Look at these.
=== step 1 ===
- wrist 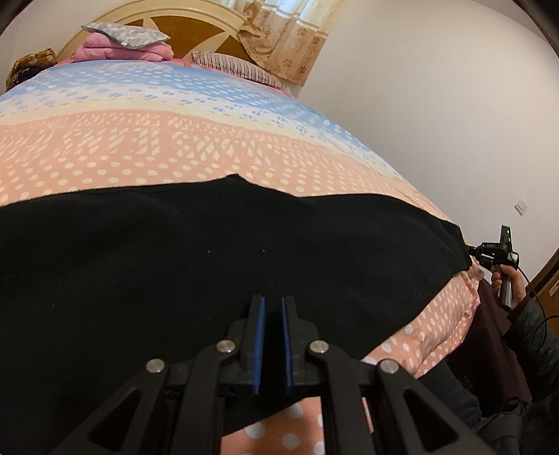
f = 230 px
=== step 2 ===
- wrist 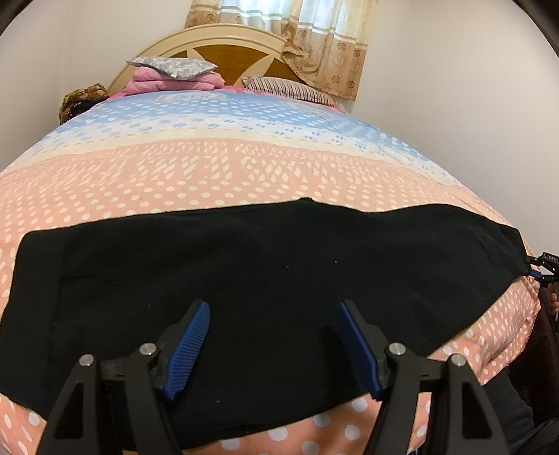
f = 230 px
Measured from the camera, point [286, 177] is 296 mm away.
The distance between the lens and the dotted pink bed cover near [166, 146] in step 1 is 227 mm.
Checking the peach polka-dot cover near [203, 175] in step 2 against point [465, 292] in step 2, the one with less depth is point [465, 292] in step 2.
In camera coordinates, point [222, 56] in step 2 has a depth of 1329 mm.
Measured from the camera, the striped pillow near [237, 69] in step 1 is 1244 mm away.
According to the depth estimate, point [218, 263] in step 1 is 128 mm from the camera.
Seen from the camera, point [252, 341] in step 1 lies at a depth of 81 mm.
